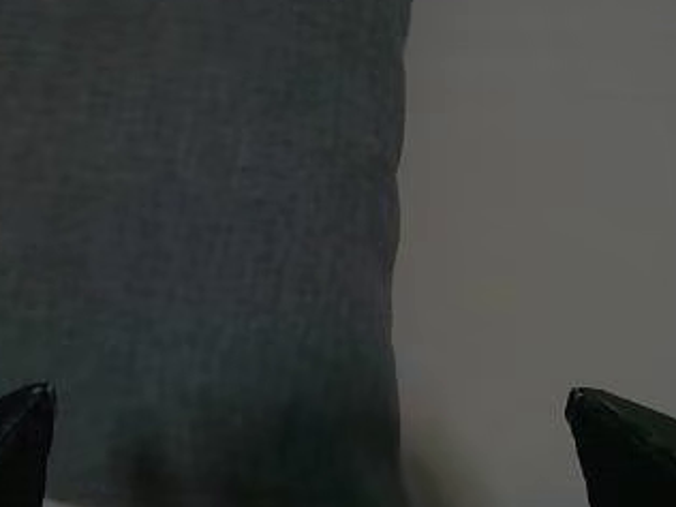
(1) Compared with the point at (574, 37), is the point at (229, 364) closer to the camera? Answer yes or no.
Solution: yes
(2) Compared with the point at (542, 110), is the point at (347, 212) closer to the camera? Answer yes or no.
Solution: yes
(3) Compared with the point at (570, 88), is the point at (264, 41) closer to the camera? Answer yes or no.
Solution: yes
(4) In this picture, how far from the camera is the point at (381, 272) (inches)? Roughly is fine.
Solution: 9 inches
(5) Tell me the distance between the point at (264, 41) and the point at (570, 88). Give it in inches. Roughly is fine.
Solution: 5 inches
